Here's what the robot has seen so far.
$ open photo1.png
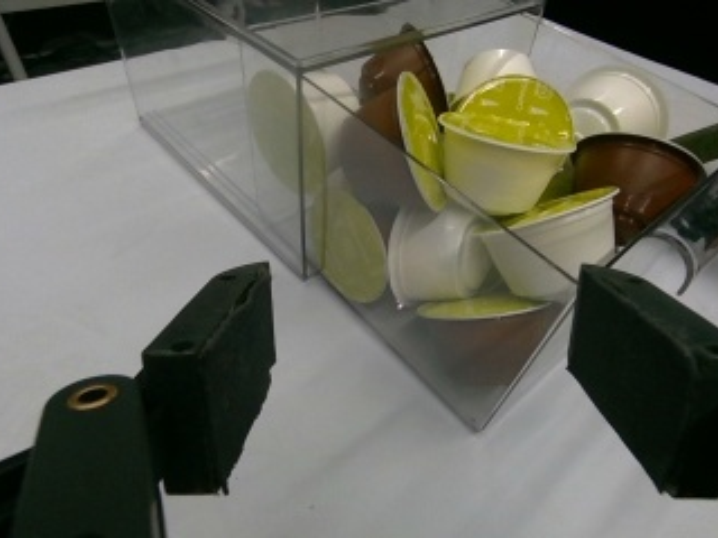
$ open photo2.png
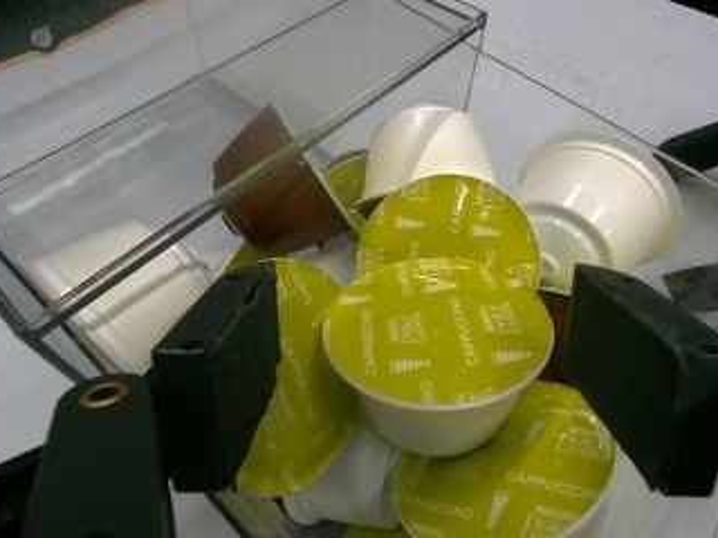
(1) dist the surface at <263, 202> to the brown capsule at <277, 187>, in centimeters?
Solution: It's about 0.7 centimetres.
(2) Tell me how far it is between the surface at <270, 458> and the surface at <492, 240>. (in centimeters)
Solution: Straight line: 8.4 centimetres.
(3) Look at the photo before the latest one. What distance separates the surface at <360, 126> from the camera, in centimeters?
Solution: 21.7 centimetres, roughly.
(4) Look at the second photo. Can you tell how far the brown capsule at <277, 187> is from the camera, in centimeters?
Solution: Maybe 15.3 centimetres.
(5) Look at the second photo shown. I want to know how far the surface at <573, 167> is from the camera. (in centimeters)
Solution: I'd estimate 16.8 centimetres.
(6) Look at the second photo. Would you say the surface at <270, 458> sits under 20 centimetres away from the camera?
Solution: Yes.
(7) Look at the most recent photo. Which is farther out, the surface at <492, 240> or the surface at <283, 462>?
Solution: The surface at <492, 240> is the farther one.
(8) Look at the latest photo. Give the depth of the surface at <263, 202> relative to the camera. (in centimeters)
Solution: The surface at <263, 202> sits about 15.6 centimetres away.
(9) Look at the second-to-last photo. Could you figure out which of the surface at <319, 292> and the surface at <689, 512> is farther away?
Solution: The surface at <319, 292>, it's more distant.
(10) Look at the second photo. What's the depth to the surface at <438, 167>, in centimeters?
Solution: 16.4 centimetres.
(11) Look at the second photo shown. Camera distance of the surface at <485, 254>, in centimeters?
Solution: About 14.1 centimetres from the camera.
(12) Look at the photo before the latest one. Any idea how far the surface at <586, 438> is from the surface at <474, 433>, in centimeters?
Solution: Roughly 6.1 centimetres.
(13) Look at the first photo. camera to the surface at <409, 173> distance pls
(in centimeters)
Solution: Approximately 20.8 centimetres.
